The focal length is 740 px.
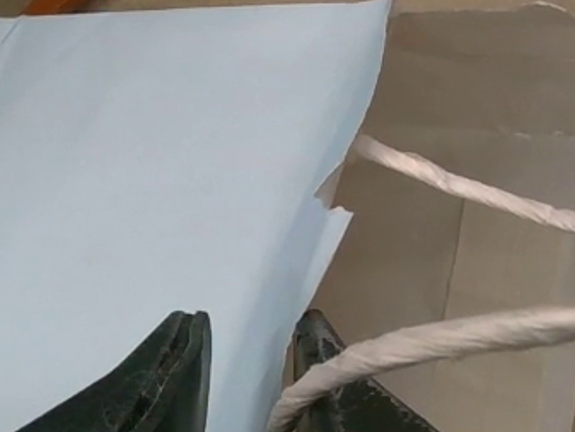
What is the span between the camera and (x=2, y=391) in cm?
25.1

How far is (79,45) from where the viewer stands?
28.6cm

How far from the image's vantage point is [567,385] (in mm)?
291

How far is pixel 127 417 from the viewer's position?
9.0cm

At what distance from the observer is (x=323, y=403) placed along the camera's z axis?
0.097 meters

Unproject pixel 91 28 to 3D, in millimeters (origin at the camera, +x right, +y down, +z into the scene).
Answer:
(-77, -74, 287)

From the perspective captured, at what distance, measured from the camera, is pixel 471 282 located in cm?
31.3

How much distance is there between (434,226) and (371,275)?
1.39 inches

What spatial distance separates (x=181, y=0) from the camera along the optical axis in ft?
1.362

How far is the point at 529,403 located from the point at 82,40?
22.8 centimetres

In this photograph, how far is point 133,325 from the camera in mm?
238

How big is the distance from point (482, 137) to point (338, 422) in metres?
0.242

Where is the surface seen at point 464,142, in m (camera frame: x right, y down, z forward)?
(0.075, -0.031, 0.310)

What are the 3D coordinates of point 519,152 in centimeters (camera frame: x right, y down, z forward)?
(9.8, -2.7, 31.0)

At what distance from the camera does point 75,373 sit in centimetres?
24.3
